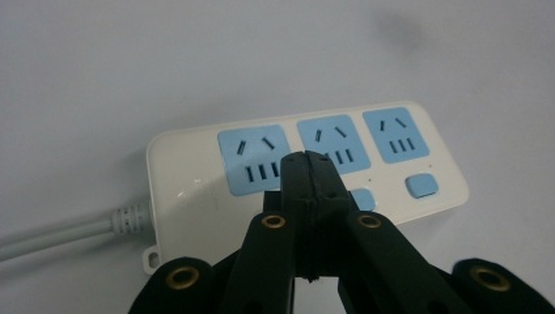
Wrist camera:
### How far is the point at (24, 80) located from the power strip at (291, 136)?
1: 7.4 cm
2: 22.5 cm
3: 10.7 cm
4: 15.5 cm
4

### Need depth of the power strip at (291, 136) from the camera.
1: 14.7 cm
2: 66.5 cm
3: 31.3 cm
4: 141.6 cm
1

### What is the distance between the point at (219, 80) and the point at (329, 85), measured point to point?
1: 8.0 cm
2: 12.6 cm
1

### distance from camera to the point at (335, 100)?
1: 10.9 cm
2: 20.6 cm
2

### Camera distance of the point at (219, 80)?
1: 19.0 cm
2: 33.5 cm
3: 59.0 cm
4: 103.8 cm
1

